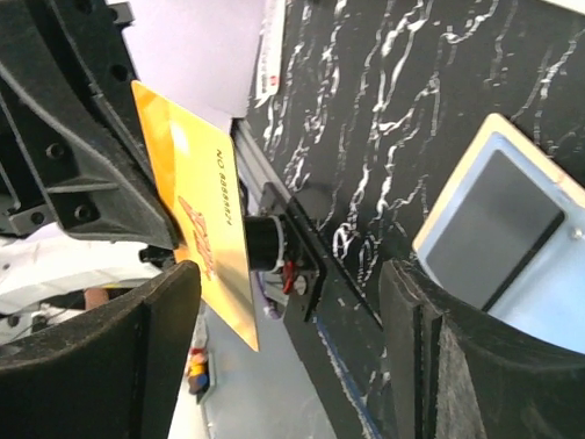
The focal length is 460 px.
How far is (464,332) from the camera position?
0.082 meters

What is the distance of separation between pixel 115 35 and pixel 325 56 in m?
0.288

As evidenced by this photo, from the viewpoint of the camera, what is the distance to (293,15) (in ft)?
1.770

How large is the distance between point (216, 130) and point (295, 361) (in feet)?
1.379

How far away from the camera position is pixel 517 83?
0.765 ft

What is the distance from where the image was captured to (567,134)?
205 mm

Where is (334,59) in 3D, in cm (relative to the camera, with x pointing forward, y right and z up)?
(43.3, 4.1, 15.2)

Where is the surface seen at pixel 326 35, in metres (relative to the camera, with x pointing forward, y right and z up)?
(0.451, 0.034, 0.183)

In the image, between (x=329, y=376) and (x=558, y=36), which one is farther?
(x=329, y=376)

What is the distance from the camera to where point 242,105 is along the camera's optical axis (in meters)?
0.741

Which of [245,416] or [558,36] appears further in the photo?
[245,416]

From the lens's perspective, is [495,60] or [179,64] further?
[179,64]

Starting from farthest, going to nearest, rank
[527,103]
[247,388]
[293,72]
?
[247,388], [293,72], [527,103]

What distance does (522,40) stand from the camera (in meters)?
0.230

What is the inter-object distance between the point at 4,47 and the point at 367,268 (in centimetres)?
27.4

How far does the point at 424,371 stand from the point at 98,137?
5.74 inches

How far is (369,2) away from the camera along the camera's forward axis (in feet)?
1.236

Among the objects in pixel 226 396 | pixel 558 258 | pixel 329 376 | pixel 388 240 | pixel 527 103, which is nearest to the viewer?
pixel 558 258

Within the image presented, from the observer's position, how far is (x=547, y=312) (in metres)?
0.203

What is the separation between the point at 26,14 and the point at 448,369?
0.660 ft

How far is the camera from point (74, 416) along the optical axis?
2.61 inches

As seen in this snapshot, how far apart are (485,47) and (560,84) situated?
59mm

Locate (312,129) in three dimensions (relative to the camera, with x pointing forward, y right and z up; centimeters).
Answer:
(47.6, 2.2, 9.4)
